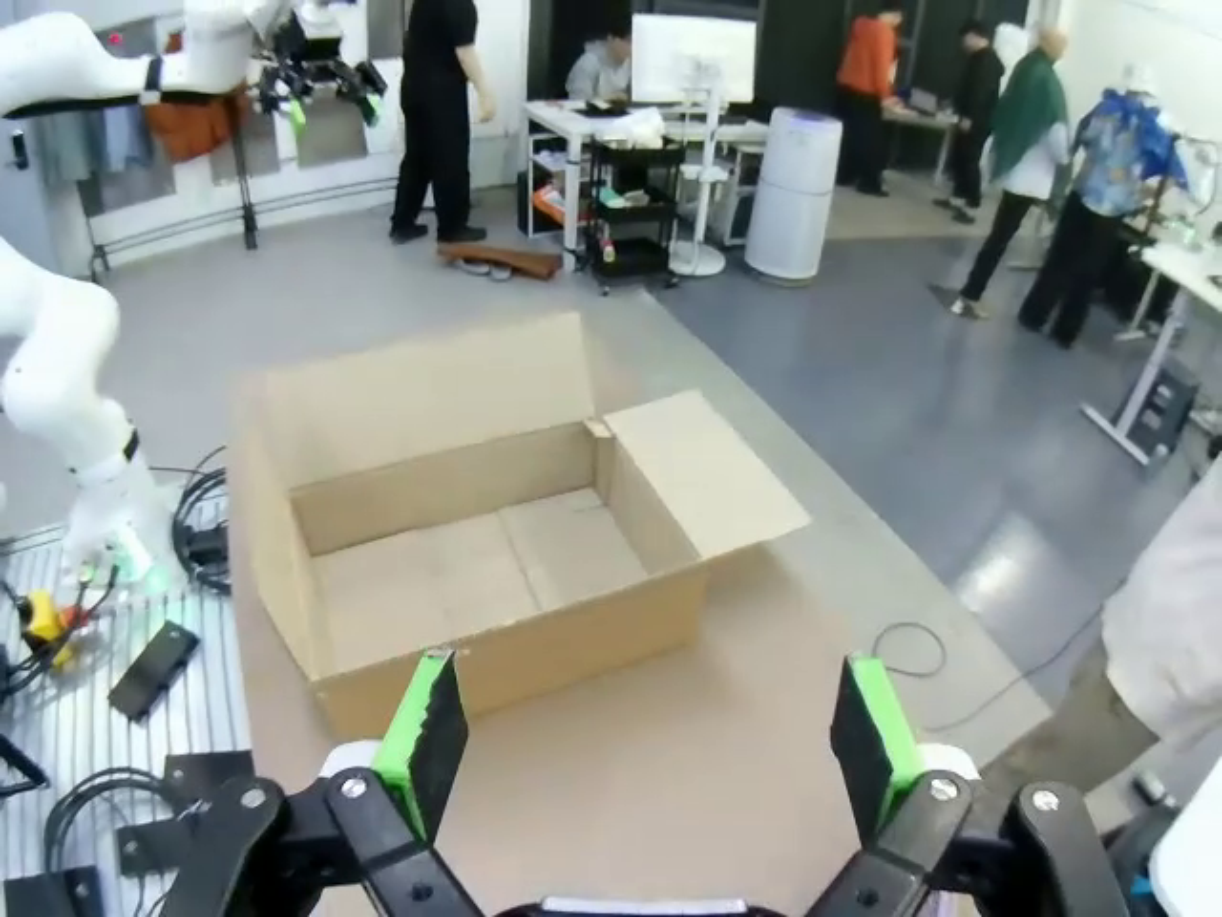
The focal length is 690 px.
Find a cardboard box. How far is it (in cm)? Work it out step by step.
Location: (443, 495)
Edge pixels: (479, 329), (561, 684)
Size in the image = √((561 - 479)² + (684 - 329)²) = 364 px
True size ≈ 36.8 cm
Depth = focal length × true size / size in the image = 690 × 36.8 / 364 = 69.8 cm
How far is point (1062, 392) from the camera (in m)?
2.921
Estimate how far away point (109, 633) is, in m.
0.770
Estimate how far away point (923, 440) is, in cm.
250.7
